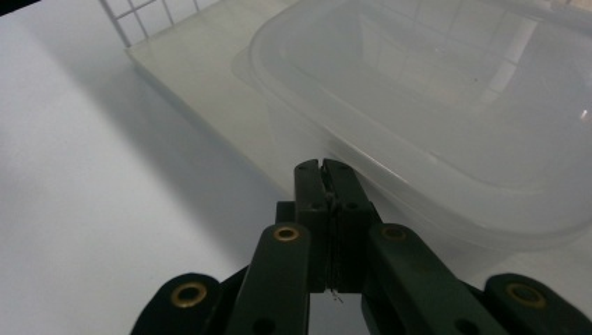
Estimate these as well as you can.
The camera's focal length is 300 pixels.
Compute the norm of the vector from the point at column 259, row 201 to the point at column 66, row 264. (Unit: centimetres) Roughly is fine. 11
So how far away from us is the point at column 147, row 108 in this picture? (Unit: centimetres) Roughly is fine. 22
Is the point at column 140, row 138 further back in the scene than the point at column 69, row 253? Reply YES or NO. YES.
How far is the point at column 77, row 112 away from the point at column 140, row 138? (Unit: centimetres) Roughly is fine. 6
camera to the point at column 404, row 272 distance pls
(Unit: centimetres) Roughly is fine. 6
